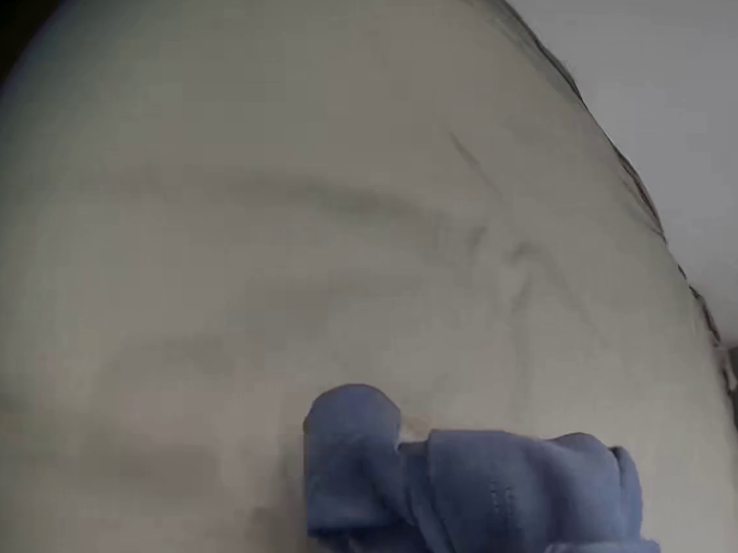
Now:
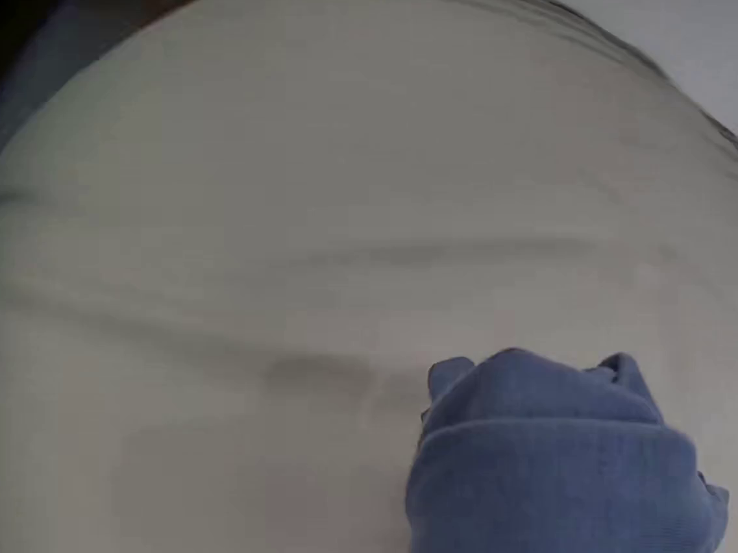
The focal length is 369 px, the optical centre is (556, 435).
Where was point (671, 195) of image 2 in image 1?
[540, 193]
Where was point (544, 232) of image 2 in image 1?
[332, 184]
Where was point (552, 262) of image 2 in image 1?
[326, 226]
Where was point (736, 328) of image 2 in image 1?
[595, 360]
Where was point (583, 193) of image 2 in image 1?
[418, 155]
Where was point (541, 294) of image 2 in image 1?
[284, 271]
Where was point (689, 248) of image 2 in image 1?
[549, 254]
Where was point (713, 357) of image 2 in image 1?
[559, 397]
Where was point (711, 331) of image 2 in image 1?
[562, 361]
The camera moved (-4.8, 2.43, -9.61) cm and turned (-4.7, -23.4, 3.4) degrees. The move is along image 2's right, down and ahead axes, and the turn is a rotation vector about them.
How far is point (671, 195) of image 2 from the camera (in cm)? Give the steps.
Same point in image 1: (540, 193)
Lens distortion: too large to triangulate
Estimated depth ~ 38.5 cm
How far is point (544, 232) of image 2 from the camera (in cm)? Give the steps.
Same point in image 1: (332, 184)
Lens distortion: too large to triangulate
Estimated depth ~ 25.0 cm
